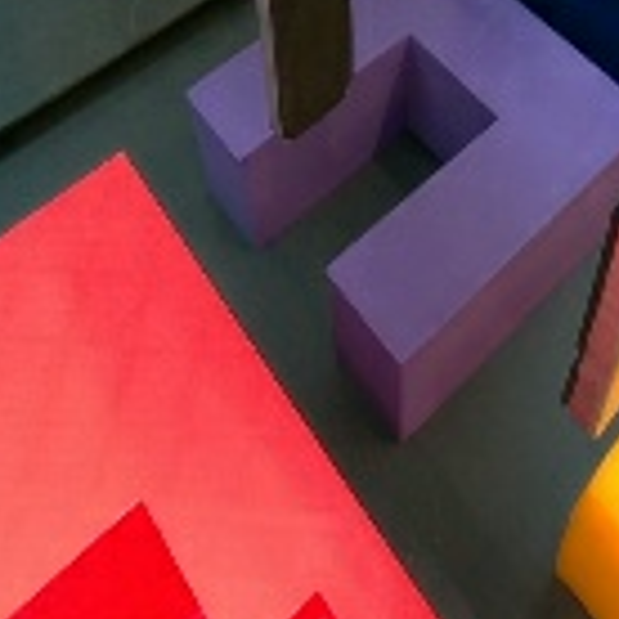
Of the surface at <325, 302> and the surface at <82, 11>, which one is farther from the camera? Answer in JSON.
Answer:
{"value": "surface at <82, 11>"}
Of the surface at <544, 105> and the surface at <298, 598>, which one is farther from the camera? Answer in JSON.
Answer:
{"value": "surface at <544, 105>"}
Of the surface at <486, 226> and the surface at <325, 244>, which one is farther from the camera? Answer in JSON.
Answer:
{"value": "surface at <325, 244>"}
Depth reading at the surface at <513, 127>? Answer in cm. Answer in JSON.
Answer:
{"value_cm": 20.1}
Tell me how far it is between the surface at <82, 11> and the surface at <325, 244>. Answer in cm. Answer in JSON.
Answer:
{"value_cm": 11.1}
